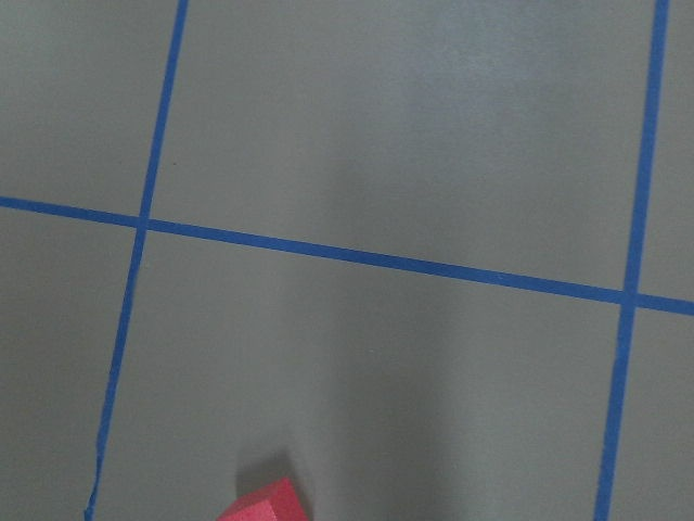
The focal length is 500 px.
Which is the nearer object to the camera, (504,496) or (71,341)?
(504,496)

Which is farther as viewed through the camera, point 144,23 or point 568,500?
point 144,23

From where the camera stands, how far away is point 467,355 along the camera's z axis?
39.2 cm

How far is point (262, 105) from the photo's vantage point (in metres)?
0.438

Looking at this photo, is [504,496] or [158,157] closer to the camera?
[504,496]

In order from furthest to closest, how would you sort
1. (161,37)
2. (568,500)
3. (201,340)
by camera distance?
(161,37) > (201,340) > (568,500)

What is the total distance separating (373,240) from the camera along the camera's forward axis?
0.412m

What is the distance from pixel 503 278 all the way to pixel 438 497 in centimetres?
17.7

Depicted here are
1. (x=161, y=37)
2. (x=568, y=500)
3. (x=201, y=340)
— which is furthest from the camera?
(x=161, y=37)

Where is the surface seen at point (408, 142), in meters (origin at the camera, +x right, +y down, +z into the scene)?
(0.050, -0.096, 0.413)

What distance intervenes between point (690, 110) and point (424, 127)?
0.199m

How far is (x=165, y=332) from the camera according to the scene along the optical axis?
1.436 ft

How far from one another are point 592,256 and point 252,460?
0.317 meters

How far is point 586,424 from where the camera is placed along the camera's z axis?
0.373 m

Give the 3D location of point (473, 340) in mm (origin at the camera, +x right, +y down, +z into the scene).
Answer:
(99, 64, 392)

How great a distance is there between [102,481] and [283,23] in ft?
1.418

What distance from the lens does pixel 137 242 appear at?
1.473 feet

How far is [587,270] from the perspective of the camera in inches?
15.00

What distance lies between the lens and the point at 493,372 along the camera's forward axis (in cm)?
38.8

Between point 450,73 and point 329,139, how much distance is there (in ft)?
0.372

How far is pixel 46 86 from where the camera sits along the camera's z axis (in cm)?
47.9

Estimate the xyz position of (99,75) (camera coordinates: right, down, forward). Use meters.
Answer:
(-0.233, -0.172, 0.469)

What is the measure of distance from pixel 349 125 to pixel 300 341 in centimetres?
18.6
